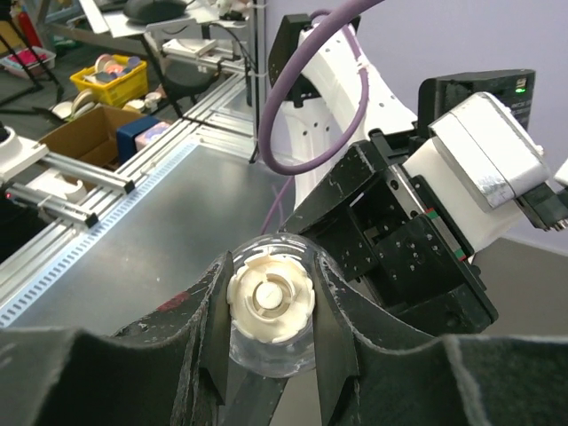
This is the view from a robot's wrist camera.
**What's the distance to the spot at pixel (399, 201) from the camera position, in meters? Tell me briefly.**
The camera is 0.188 meters from the spot at pixel (399, 201).

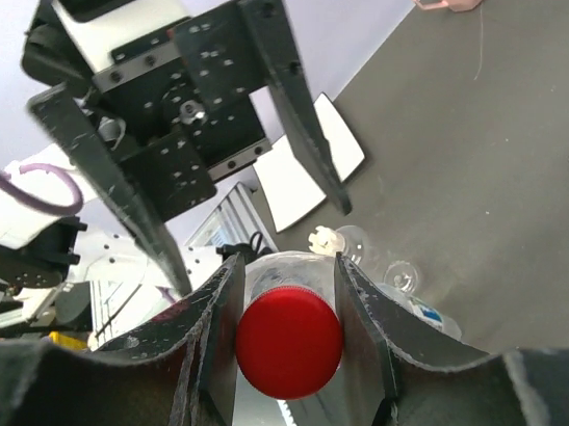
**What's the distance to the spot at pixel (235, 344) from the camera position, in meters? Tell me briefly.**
The camera is 0.110 meters from the spot at pixel (235, 344).

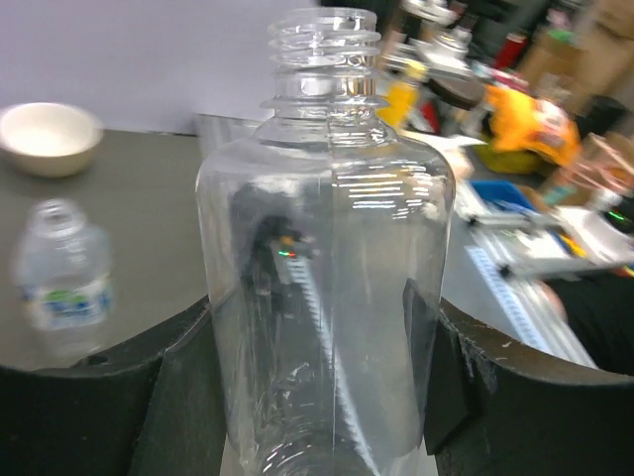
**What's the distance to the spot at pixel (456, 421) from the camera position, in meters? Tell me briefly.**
The camera is 0.087 meters from the spot at pixel (456, 421).

